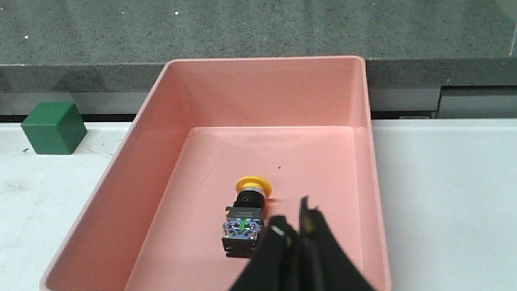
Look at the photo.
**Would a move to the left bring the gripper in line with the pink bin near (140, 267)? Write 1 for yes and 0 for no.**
1

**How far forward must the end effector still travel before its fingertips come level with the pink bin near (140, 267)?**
25.6 centimeters.

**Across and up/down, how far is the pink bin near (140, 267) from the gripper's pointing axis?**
Left 14.6 centimeters; down 20.6 centimeters.

